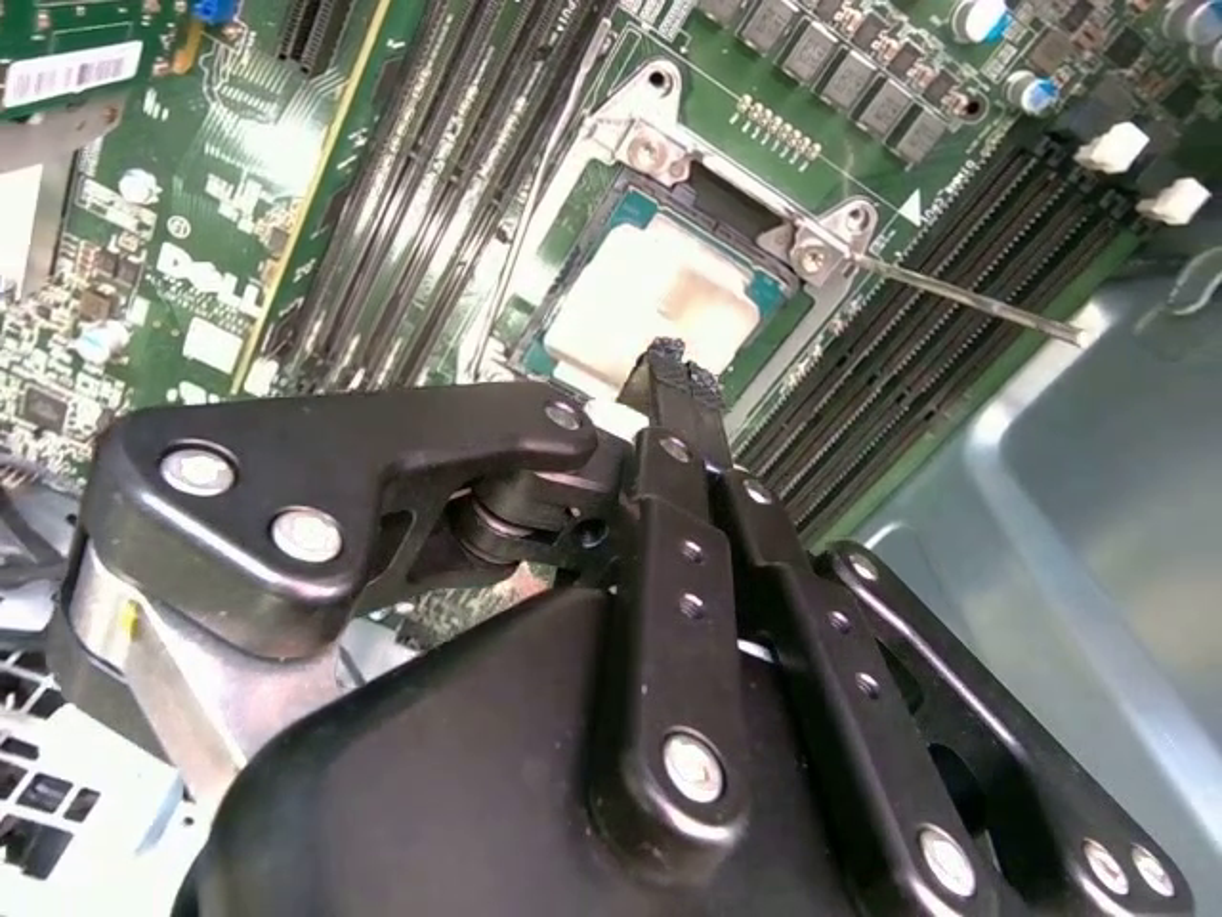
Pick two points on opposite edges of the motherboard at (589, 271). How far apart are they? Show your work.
True size ≈ 26.5 cm
Edges: (48, 271), (1114, 271)
Apparent size = 1114 − 48 = 1066 px
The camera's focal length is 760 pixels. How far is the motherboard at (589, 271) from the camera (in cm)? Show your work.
Distance = focal length × true size / apparent size = 760 × 26.5 / 1066 = 18.9 cm
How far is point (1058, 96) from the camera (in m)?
0.163
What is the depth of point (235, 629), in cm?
6.6
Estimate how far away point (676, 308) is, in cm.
18.4
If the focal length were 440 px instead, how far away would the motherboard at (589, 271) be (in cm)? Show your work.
Distance = focal length × true size / apparent size = 440 × 26.5 / 1066 = 10.9 cm
